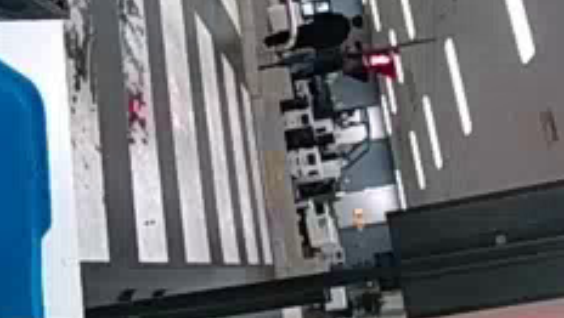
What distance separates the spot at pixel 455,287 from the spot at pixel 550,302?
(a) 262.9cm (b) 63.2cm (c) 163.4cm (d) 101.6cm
d

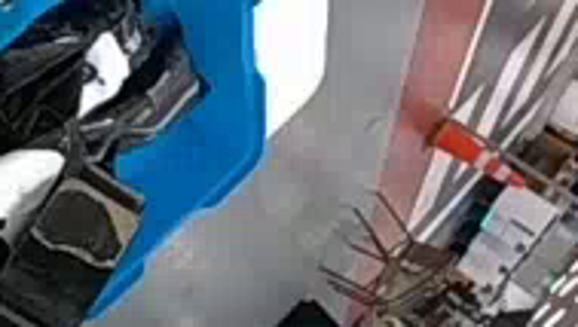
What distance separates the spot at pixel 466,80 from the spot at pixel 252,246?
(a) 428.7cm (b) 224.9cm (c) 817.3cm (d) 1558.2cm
b

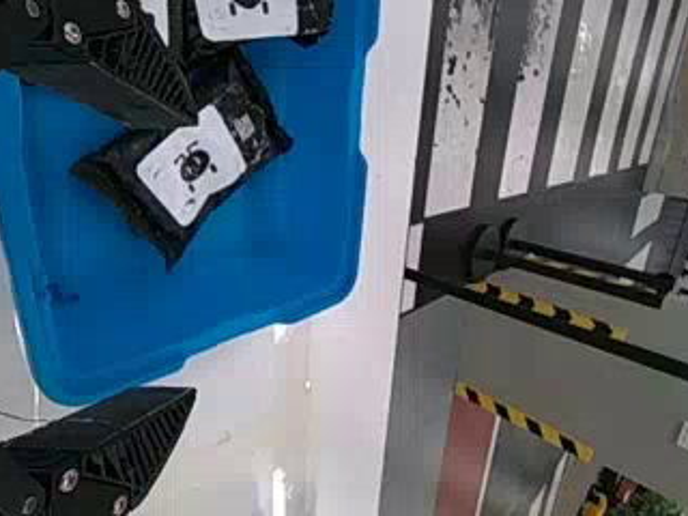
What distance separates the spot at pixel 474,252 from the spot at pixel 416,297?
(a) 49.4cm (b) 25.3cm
a

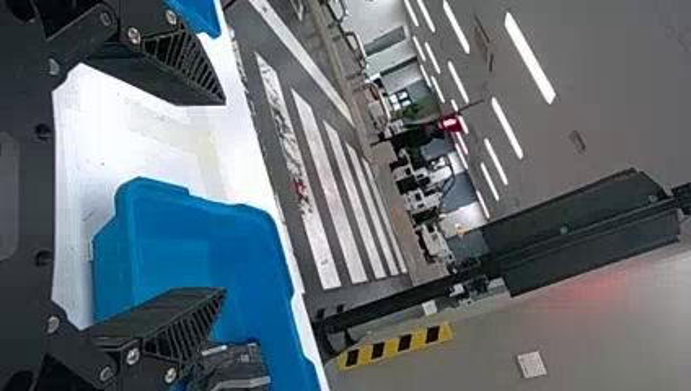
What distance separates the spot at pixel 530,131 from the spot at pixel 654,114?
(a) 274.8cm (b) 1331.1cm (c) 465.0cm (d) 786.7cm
a

